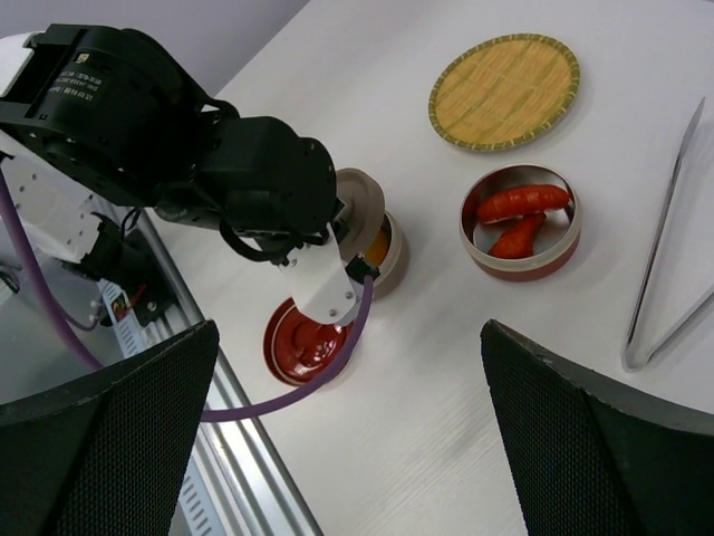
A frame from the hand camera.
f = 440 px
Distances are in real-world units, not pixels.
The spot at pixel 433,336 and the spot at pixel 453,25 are 18 inches apart.
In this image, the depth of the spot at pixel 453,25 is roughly 25 inches.
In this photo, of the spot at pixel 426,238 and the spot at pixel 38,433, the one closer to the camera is the spot at pixel 38,433.
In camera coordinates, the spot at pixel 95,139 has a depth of 8 inches.
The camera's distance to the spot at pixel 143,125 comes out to 9 inches.
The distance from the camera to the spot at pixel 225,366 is 22 inches.
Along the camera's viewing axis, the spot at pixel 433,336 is 18 inches out.
